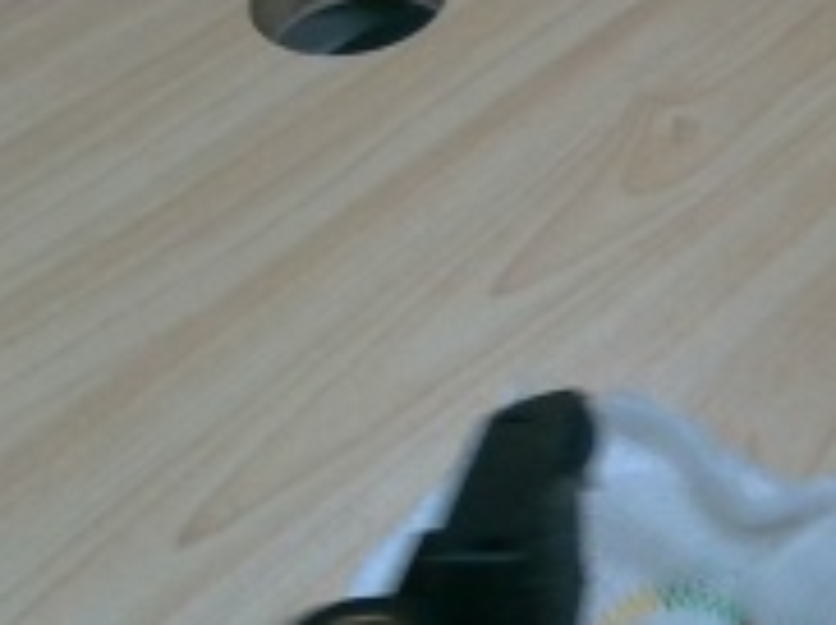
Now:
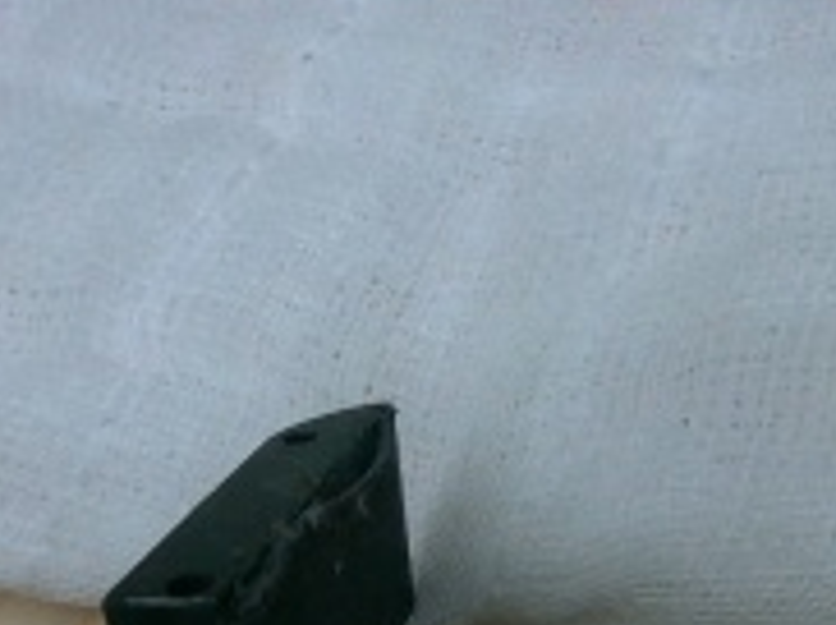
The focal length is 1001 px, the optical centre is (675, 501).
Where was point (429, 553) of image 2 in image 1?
moved
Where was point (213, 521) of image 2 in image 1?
on the gripper
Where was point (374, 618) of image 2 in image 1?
on the gripper
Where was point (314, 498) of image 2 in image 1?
on the gripper
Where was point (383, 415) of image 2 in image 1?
on the gripper
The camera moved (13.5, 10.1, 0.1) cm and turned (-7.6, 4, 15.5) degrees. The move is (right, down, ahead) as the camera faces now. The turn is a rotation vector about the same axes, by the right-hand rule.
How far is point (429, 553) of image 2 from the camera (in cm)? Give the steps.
Match in image 1: it moved, so can't triangulate
Depth by eye ≈ 9.8 cm
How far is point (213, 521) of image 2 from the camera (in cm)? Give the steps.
Match in image 1: it moves with the camera, so can't triangulate
Depth by eye ≈ 7.2 cm
